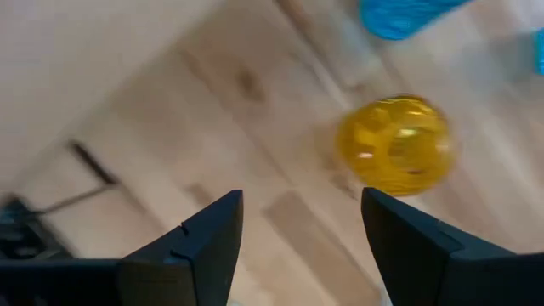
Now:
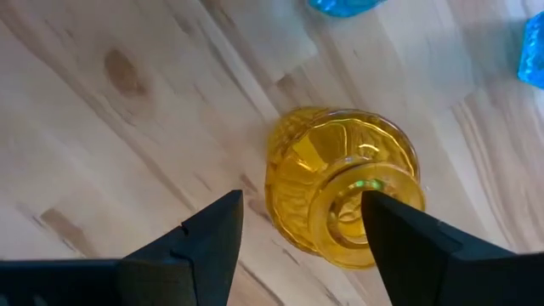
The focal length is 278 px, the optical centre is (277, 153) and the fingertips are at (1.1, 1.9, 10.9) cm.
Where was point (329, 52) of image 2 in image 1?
[388, 64]
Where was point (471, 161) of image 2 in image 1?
[506, 138]
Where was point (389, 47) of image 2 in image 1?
[432, 58]
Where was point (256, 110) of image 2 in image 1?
[338, 108]
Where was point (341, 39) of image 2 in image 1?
[396, 55]
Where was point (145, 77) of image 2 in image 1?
[262, 88]
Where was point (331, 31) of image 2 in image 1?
[388, 49]
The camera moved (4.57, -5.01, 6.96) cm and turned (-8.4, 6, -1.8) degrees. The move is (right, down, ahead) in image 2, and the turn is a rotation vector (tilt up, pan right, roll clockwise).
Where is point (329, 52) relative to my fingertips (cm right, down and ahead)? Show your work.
Same point in image 1: (388, 64)
Lens distortion: small
With the camera's turn undone = (388, 64) rotated by (8.4, -6, 1.8) degrees = (364, 24)
Shift in x = 364 - 329 = 35 px
Pixels from centre = 364 - 277 = 87 px
Depth = (focal length * move right - pixels from centre * move ahead) / shift = (278 * 4.57 - 87 * 6.96) / 35 = (1270.46 - 605.52) / 35 = 664.94 / 35 = 19.0 cm
Right of the camera = (x - centre x) * depth / focal length = (329 - 277) * 19.0 / 278 = 3.6 cm
Down from the camera = (y - centre y) * depth / focal length = (52 - 153) * 19.0 / 278 = -6.9 cm
Offset = (right, down, depth) - fingertips = (3.6, -6.9, 19.0) - (1.1, 1.9, 10.9) = (2.5, -8.8, 8.1) cm
Would the fingertips close on that exact spot? no
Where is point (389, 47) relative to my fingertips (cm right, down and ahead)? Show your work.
Same point in image 1: (432, 58)
Lens distortion: small
With the camera's turn undone = (432, 58) rotated by (8.4, -6, 1.8) degrees = (407, 21)
Shift in y = 21 - 47 = -26 px
Pixels from centre = 21 - 153 = -132 px
Depth = (focal length * move down - pixels from centre * move ahead) / shift = (278 * (-5.01) - (-132) * 6.96) / (-26) = (-1392.78 - (-918.72)) / (-26) = -474.06 / (-26) = 18.2 cm
Right of the camera = (x - centre x) * depth / focal length = (389 - 277) * 18.2 / 278 = 7.3 cm
Down from the camera = (y - centre y) * depth / focal length = (47 - 153) * 18.2 / 278 = -6.9 cm
Offset = (right, down, depth) - fingertips = (7.3, -6.9, 18.2) - (1.1, 1.9, 10.9) = (6.2, -8.8, 7.3) cm
Would the fingertips close on that exact spot? no
